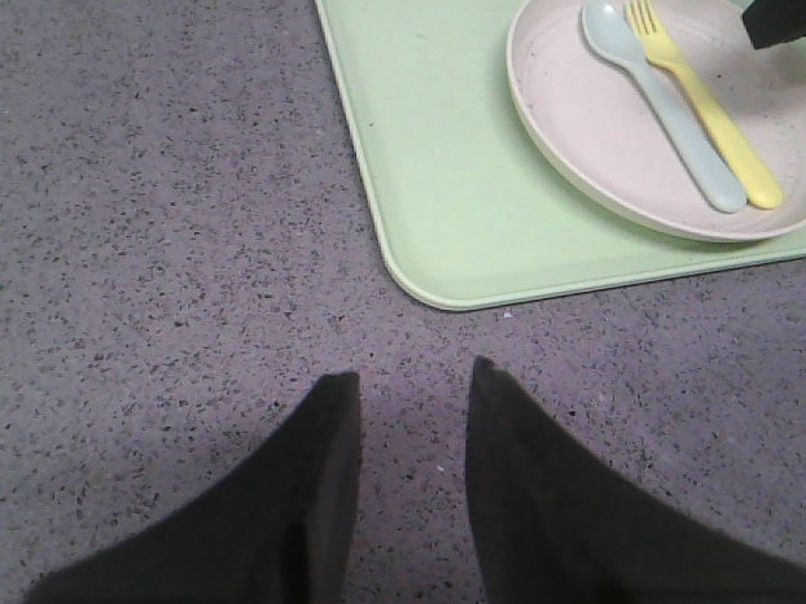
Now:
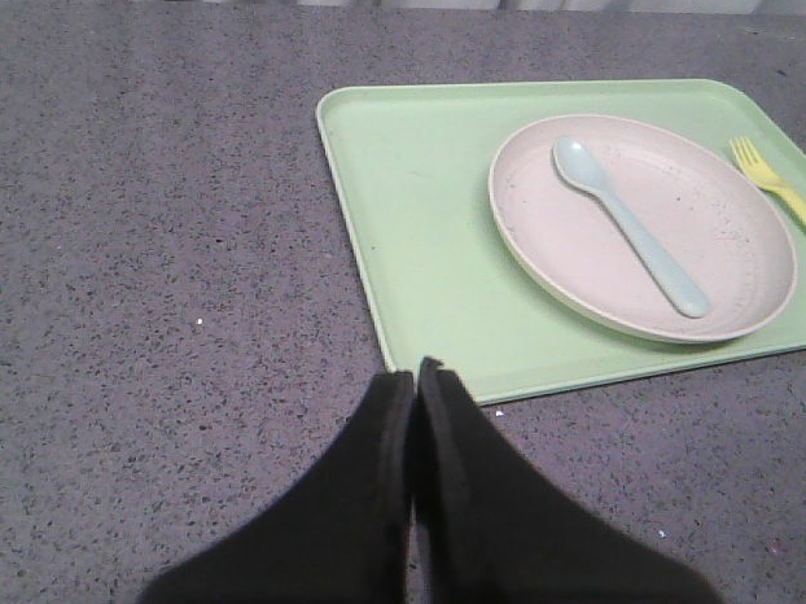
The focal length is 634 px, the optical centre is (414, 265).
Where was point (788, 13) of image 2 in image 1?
out of view
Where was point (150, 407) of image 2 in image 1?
[118, 300]
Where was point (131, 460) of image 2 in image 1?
[98, 359]
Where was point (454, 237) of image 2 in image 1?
[463, 115]
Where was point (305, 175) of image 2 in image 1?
[292, 34]
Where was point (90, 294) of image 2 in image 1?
[44, 168]
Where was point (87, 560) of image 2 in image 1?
[51, 467]
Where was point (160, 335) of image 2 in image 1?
[127, 218]
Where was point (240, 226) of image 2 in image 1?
[217, 93]
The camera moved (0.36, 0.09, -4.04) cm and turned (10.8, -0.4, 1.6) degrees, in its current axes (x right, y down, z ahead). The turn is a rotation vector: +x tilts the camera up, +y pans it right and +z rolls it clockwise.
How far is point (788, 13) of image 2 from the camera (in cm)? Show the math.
In image 1: out of view, so can't triangulate
Estimated depth ~ 71.9 cm
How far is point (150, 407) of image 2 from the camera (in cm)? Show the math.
In image 1: (118, 300)
Lens distortion: small
Corrected for the turn = (118, 300) rotated by (-10.8, 0.4, -1.6) degrees = (117, 431)
Disparity in x = 117 - 150 = -33 px
Pixels from centre = 117 - 414 = -297 px
Depth = (focal length * move right - pixels from centre * move ahead) / disparity = (634 * 0.36 - (-297) * (-4.04)) / (-33) = (228.24 - 1199.88) / (-33) = -971.64 / (-33) = 29.4 cm
